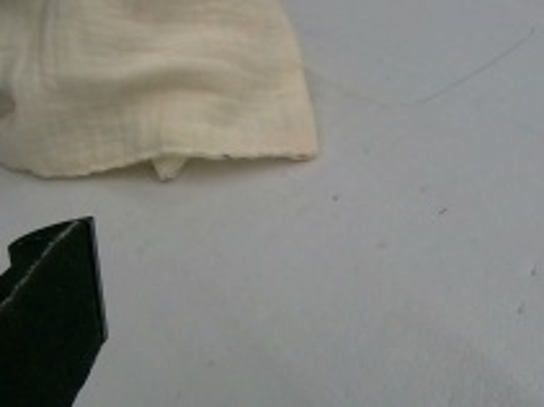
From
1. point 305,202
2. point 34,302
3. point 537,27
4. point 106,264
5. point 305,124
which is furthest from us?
point 537,27

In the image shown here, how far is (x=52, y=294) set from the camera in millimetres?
83

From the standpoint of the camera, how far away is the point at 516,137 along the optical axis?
0.262 meters

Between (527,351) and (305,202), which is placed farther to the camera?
(305,202)

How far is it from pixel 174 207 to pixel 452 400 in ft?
0.434

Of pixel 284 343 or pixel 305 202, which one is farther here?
pixel 305 202

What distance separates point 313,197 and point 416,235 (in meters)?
0.046

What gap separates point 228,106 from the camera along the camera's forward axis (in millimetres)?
261

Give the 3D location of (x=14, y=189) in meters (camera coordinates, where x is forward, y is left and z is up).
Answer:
(0.252, 0.116, 0.006)

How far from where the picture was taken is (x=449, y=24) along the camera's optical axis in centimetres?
34.9

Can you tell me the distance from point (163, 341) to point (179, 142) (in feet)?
0.312

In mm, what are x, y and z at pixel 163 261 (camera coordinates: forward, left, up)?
(215, 41, -22)

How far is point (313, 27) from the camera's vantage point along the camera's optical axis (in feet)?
1.167

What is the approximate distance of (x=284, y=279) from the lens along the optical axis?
205 millimetres

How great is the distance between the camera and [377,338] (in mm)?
185

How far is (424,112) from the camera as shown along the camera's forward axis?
11.03 inches

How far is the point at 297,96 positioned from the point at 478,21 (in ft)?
0.504
